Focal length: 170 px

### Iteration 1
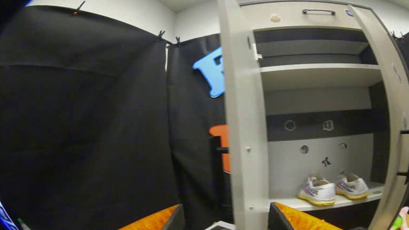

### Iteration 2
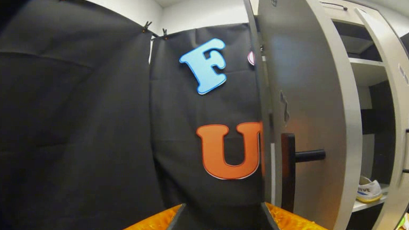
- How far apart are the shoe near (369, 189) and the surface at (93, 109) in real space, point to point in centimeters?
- around 97.5 centimeters
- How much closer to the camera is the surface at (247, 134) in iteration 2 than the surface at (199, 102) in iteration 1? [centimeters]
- 22.1 centimeters
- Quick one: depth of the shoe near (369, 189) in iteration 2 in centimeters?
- around 23.4 centimeters
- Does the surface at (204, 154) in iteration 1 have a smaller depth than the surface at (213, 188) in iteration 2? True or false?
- false
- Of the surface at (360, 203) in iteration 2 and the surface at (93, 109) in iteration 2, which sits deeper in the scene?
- the surface at (93, 109) in iteration 2
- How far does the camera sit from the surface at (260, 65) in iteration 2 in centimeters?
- around 34.0 centimeters
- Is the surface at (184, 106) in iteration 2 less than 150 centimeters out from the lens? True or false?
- true
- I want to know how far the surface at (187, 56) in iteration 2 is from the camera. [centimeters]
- around 95.0 centimeters
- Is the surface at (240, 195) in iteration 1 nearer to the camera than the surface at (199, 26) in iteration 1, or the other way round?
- the surface at (240, 195) in iteration 1
